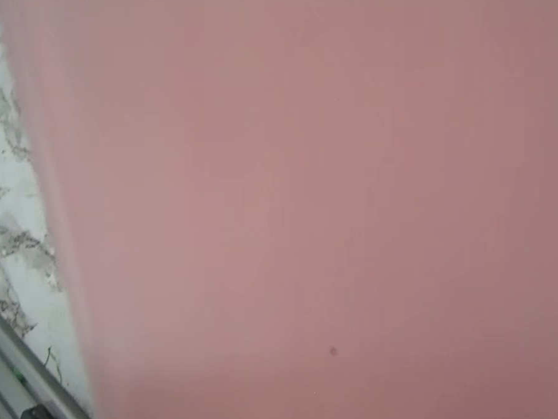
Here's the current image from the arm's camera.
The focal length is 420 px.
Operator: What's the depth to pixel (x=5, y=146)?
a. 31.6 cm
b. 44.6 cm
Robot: a. 31.6 cm
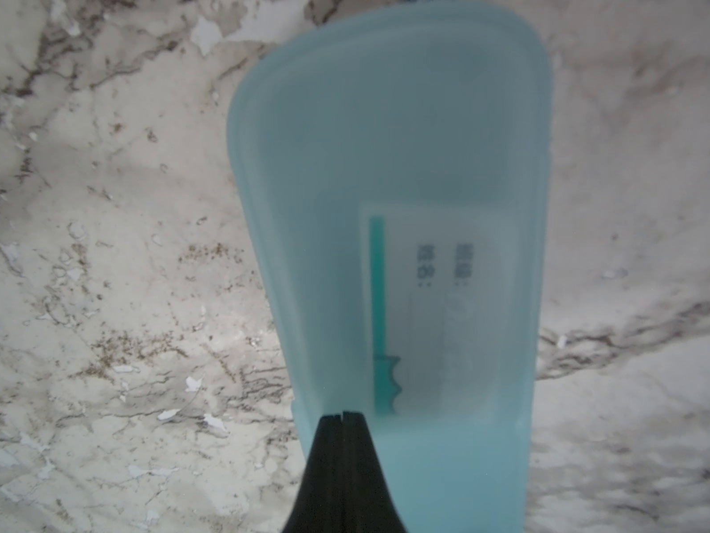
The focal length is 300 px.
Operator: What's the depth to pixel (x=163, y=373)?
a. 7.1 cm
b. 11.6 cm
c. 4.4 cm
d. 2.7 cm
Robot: b. 11.6 cm
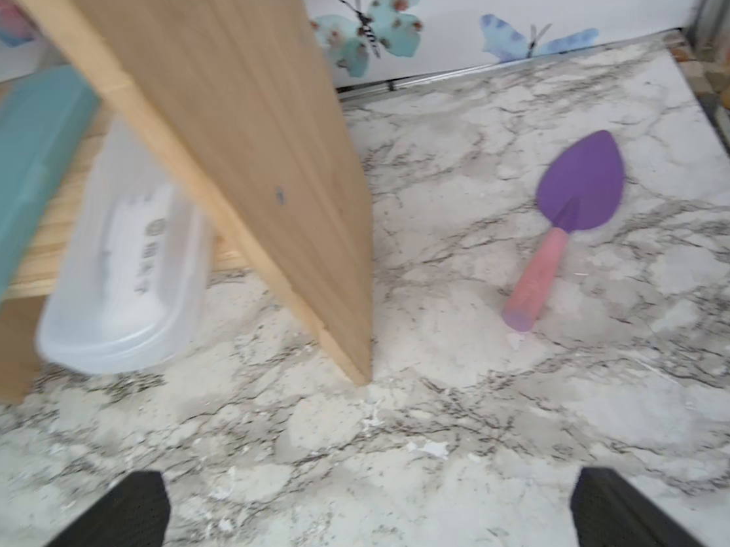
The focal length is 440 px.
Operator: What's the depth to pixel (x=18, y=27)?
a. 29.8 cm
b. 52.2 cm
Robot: b. 52.2 cm
